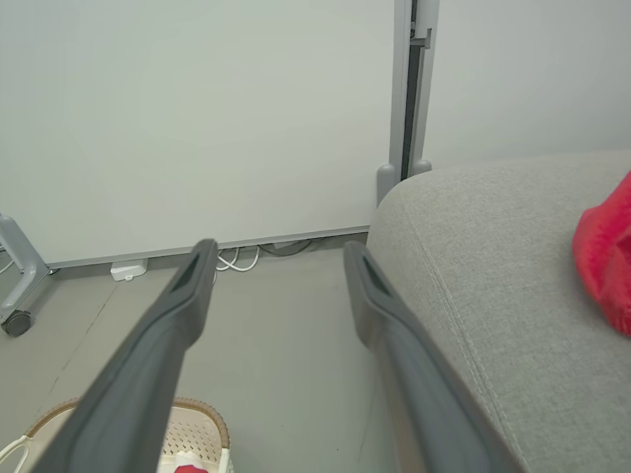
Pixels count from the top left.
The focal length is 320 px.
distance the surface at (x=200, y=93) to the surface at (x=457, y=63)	500 mm
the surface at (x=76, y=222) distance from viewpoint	748 mm
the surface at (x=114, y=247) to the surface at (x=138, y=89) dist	428 mm
